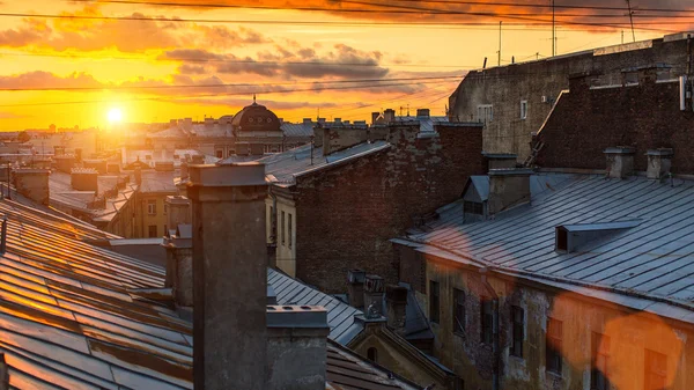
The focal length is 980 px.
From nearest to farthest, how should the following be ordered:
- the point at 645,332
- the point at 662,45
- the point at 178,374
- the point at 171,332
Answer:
the point at 178,374 → the point at 171,332 → the point at 645,332 → the point at 662,45

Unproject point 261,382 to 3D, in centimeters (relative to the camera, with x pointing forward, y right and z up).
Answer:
(817, -71, -156)

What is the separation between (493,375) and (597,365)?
419cm

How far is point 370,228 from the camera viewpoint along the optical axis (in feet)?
95.0

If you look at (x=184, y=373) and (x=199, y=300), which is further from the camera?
(x=184, y=373)

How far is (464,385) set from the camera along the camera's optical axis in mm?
23516

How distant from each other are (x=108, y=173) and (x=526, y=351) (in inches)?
1896

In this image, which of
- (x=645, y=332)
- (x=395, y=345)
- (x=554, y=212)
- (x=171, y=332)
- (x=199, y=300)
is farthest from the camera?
(x=554, y=212)

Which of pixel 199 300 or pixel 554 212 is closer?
pixel 199 300

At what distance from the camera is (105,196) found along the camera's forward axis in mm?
45750

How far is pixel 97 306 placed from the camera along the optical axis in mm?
11875

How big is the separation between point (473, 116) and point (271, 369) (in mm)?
42289

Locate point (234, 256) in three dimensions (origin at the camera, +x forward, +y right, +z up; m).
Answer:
(7.94, -0.91, -0.50)

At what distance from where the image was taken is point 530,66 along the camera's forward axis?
43.4 meters

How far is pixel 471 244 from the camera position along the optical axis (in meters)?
24.4

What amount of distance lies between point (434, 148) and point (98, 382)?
21.2 metres

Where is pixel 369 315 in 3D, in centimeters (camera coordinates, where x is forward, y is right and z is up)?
(2000, 46, -245)

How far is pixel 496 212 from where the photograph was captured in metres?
26.2

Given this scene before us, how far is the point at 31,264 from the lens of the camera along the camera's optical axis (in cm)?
1331

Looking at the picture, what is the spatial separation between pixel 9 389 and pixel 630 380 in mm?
12471

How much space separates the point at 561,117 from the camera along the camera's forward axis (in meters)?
28.7

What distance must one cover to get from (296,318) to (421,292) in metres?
17.7

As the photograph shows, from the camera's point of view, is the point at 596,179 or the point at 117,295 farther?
the point at 596,179
